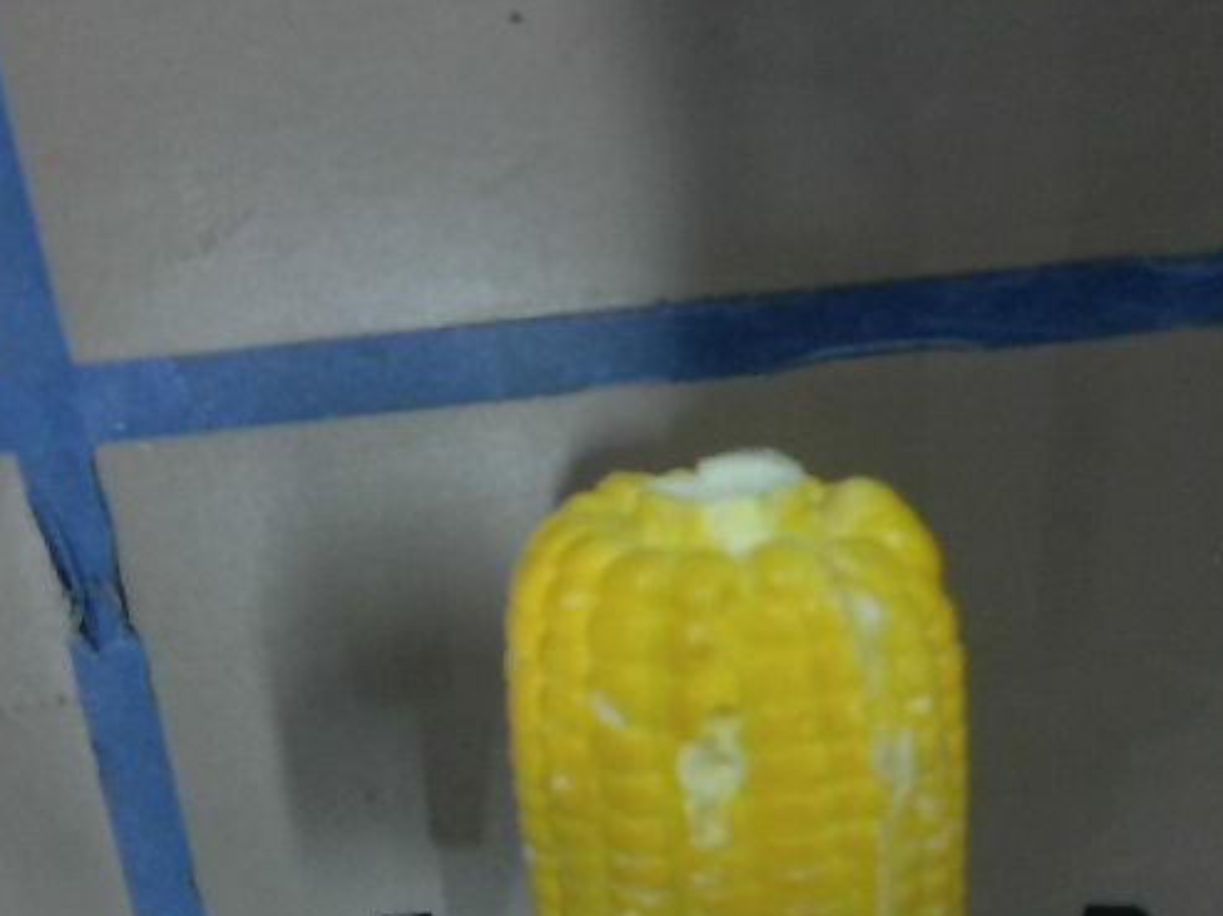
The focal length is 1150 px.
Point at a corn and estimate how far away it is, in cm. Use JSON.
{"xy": [735, 661], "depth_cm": 11.0}
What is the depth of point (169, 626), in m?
0.15
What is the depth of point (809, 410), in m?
0.15
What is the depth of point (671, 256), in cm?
14.4
